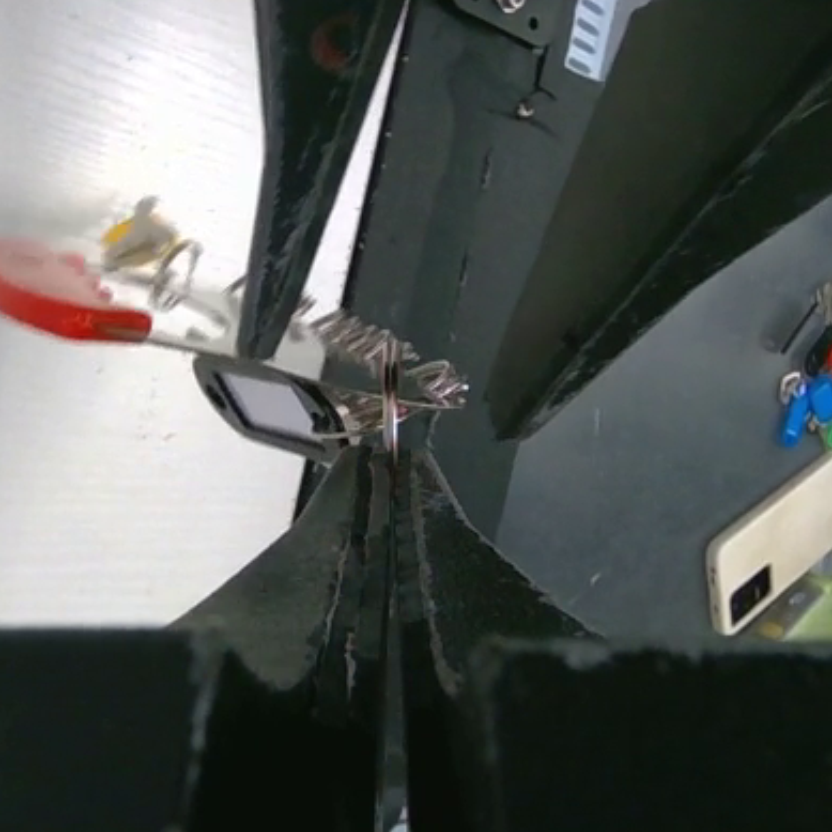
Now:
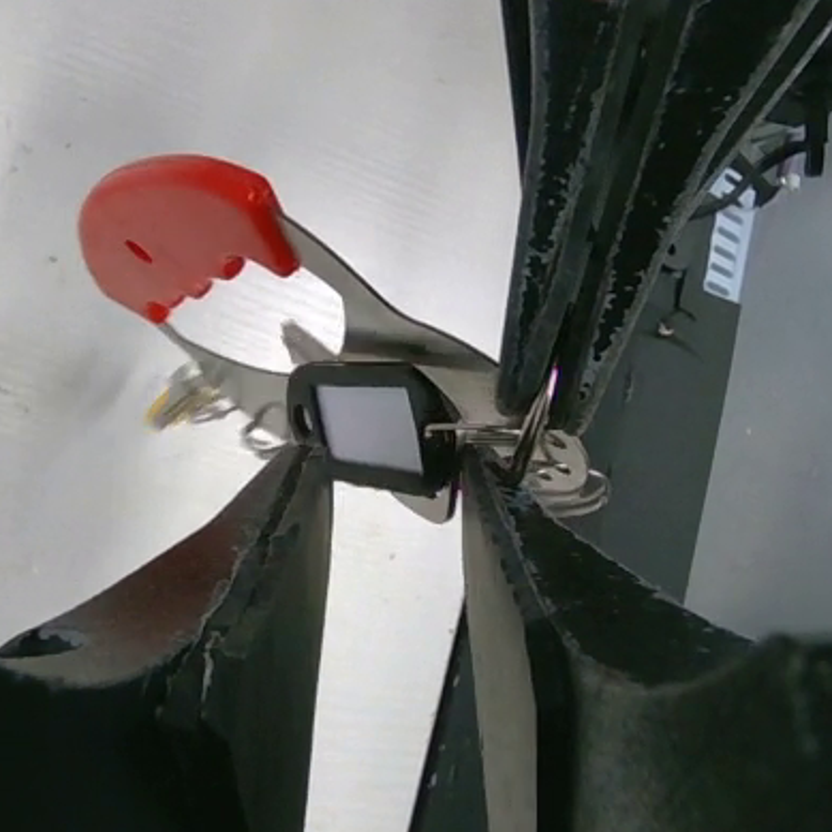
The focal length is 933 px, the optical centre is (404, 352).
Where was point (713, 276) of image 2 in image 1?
[575, 53]
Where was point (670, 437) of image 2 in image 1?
[525, 221]
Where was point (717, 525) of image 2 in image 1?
hidden
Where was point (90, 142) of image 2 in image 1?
out of view
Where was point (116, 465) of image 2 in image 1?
out of view
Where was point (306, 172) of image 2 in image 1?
out of view
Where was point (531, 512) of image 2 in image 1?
on the gripper
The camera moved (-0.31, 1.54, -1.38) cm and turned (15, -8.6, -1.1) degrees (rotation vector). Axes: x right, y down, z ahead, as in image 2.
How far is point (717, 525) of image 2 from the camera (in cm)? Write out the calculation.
In image 1: hidden, so can't triangulate
Estimated depth ≈ 50.5 cm
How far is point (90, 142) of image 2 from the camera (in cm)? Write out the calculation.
In image 1: out of view, so can't triangulate
Estimated depth ≈ 35.7 cm
